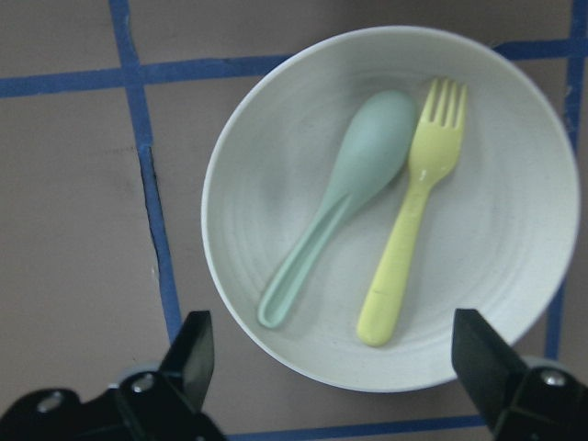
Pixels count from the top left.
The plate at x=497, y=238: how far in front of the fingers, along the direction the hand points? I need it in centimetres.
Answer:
10.4 centimetres
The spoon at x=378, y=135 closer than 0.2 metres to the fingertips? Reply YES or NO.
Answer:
YES
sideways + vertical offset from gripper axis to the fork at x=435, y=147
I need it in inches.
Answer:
right: 2.2 inches and up: 2.4 inches
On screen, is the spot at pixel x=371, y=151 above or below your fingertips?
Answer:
above
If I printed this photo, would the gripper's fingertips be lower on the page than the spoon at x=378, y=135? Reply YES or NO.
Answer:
YES
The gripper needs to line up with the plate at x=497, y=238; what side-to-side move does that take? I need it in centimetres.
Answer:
right: 10.4 centimetres
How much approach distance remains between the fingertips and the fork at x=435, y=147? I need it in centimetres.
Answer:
7.9 centimetres
